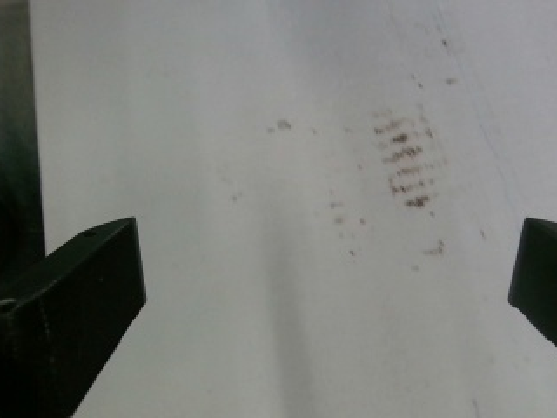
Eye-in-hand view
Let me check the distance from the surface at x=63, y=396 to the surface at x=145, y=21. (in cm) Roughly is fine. 28
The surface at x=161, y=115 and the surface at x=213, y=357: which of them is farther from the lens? surface at x=161, y=115
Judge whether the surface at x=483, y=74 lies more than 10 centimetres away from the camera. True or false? True.
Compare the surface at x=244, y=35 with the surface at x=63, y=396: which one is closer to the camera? surface at x=63, y=396
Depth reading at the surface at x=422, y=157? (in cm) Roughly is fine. 26
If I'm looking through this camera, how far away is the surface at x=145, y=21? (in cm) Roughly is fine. 28
